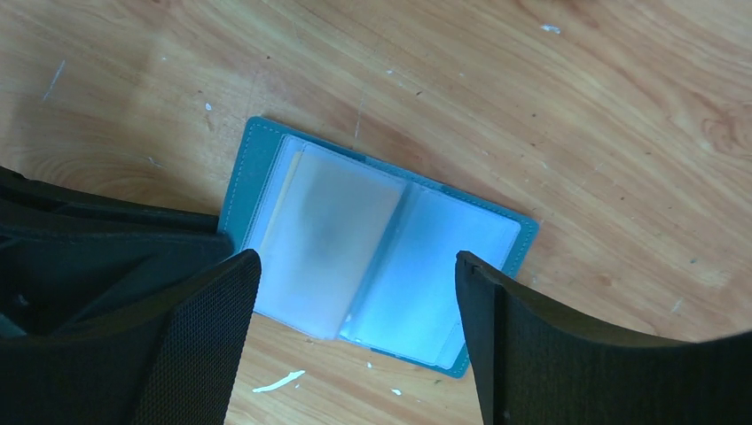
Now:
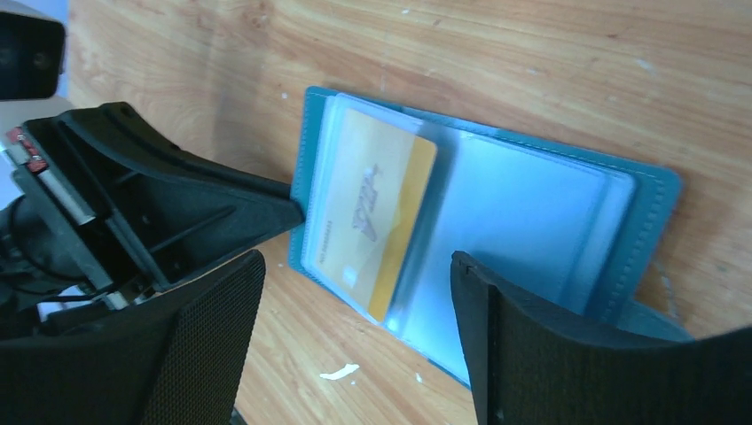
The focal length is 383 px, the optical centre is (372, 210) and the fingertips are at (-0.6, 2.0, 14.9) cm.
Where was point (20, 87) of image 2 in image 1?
out of view
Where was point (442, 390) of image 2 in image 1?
[389, 368]
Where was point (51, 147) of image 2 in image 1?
out of view
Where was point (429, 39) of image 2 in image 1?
[410, 105]
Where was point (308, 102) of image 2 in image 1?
[252, 133]
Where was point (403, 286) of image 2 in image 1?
[358, 300]
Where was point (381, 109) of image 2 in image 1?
[357, 164]
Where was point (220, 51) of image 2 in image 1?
[51, 3]
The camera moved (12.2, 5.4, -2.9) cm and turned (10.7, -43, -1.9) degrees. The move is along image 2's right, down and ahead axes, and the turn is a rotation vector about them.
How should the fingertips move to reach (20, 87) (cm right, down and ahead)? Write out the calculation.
In image 1: out of view, so can't triangulate
Estimated depth ≈ 18.8 cm
Right of the camera ≈ -17.5 cm
Down from the camera ≈ -6.1 cm
From the fingertips = (right, down, depth) - fingertips = (-17.5, -6.1, 18.8) - (-0.6, 2.0, 14.9) = (-16.9, -8.1, 3.9) cm
If I closed now, would that point be between the fingertips? no
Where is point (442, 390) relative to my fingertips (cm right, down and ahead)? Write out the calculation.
In image 1: (389, 368)
Lens distortion: small
With the camera's turn undone = (389, 368) rotated by (-10.7, 43, 1.9) degrees = (784, 571)
Disparity in x = 784 - 442 = 342 px
Pixels from centre = 784 - 372 = 412 px
Depth = (focal length × move right - pixels from centre × move ahead) / disparity = (383 × 12.2 - 412 × (-2.9)) / 342 = (4672.6 - (-1194.8)) / 342 = 5867.4 / 342 = 17.2 cm
Right of the camera = (x - centre x) × depth / focal length = (442 - 372) × 17.2 / 383 = 3.1 cm
Down from the camera = (y - centre y) × depth / focal length = (390 - 210) × 17.2 / 383 = 8.1 cm
From the fingertips = (right, down, depth) - fingertips = (3.1, 8.1, 17.2) - (-0.6, 2.0, 14.9) = (3.7, 6.1, 2.3) cm
If I closed now, would that point be between the fingertips? no
